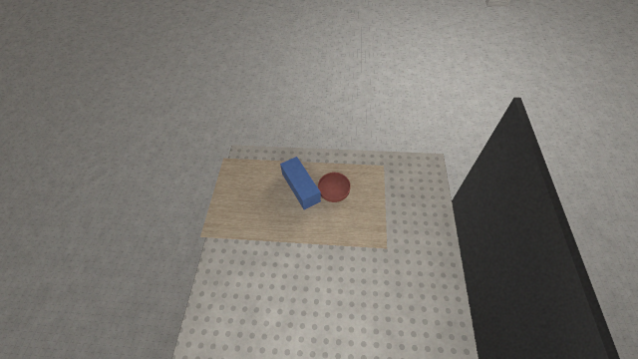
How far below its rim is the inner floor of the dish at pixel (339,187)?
0.016 m.
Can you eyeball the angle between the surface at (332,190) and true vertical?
90 deg.
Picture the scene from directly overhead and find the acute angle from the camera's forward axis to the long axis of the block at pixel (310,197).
27 deg.
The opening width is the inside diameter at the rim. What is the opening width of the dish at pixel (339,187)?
0.102 m.
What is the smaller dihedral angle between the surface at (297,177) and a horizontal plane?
0 deg.
